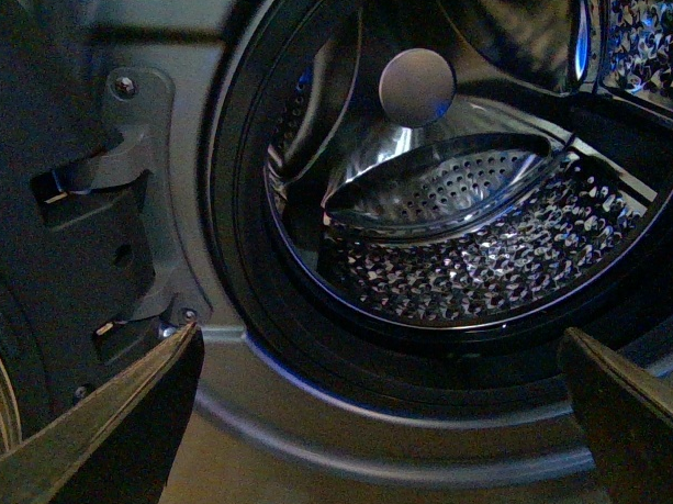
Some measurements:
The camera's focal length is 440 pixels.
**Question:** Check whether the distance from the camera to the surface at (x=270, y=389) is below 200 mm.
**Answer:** no

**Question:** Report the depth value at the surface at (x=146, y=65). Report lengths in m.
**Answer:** 0.211

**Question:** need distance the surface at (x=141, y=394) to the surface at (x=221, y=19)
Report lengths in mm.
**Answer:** 189

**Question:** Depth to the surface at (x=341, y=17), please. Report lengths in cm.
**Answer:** 21.0

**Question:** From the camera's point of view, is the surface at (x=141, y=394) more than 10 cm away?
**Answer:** no

